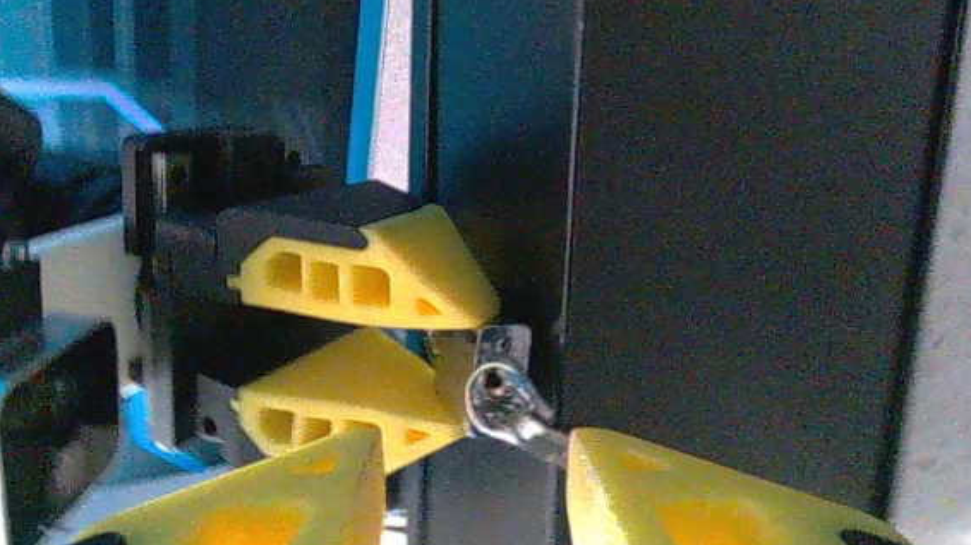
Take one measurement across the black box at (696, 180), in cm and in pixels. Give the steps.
Real size ≈ 18.7 cm
Opposite edges: (412, 134), (932, 219)
Apparent size = sqrt((932 - 412)^2 + (219 - 134)^2) = 527 px
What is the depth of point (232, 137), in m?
0.194
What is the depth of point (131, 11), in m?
0.650
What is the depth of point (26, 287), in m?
0.147
